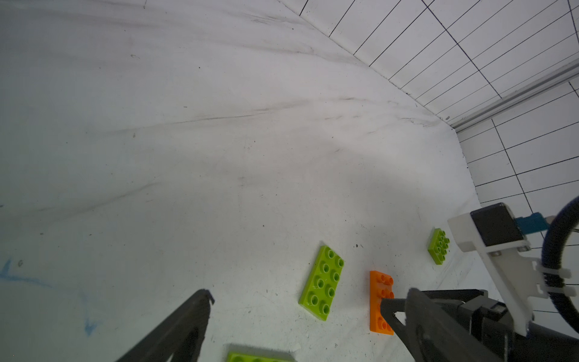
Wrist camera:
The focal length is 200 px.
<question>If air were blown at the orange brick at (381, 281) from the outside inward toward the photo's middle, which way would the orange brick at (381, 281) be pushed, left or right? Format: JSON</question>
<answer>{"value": "left"}</answer>
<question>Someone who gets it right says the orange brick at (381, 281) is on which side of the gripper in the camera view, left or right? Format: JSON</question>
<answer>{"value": "right"}</answer>
